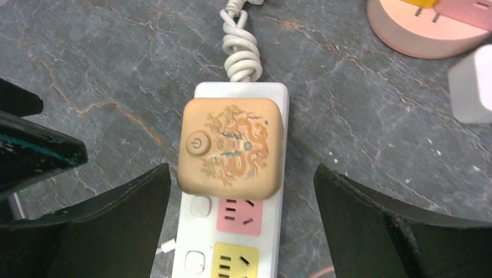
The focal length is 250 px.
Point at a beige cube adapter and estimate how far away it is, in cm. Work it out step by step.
Location: (231, 147)
Edges: (180, 147), (282, 149)
Size in the image = √((282 - 180)² + (149 - 147)²) = 102 px
Real size ≈ 5.7 cm
Distance = focal length × real size / size in the image = 250 × 5.7 / 102 = 14.0 cm
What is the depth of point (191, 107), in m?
0.146
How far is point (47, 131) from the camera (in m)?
0.117
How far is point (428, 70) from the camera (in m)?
0.206
